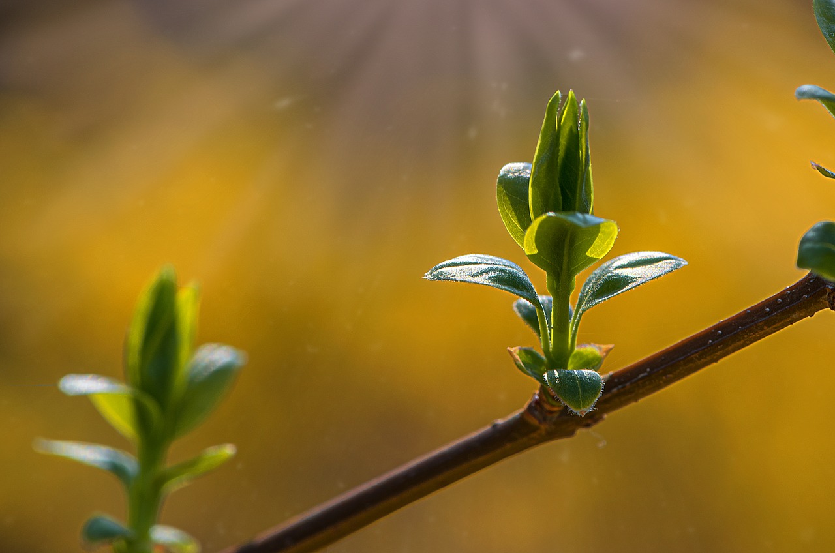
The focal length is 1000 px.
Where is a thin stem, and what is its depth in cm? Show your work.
Position in the image: (560, 319)
Endpoints: (560, 368), (563, 271)
Size in the image = sqrt((563 - 560)^2 + (368 - 271)^2) = 97 px
Physical size ≈ 1.2 cm
Distance = focal length * physical size / size in the image = 1000 * 1.2 / 97 = 12.4 cm
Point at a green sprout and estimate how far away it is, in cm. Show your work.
Position in the image: (560, 254)
Endpoints: (552, 98), (575, 412)
Size in the image = sqrt((575 - 552)^2 + (412 - 98)^2) = 315 px
Physical size ≈ 3.9 cm
Distance = focal length * physical size / size in the image = 1000 * 3.9 / 315 = 12.4 cm
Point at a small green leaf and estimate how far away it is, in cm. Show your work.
Position in the image: (155, 339)
Endpoints: (151, 396), (164, 267)
Size in the image = sqrt((164 - 151)^2 + (396 - 267)^2) = 130 px
Physical size ≈ 1.6 cm
Distance = focal length * physical size / size in the image = 1000 * 1.6 / 130 = 12.3 cm
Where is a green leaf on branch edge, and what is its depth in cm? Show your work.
Position in the image: (486, 274)
Endpoints: (429, 269), (533, 285)
Size in the image = sqrt((533 - 429)^2 + (285 - 269)^2) = 105 px
Physical size ≈ 1.3 cm
Distance = focal length * physical size / size in the image = 1000 * 1.3 / 105 = 12.4 cm
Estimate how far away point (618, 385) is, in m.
0.127
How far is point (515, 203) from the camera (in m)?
0.131
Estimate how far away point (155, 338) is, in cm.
12.5
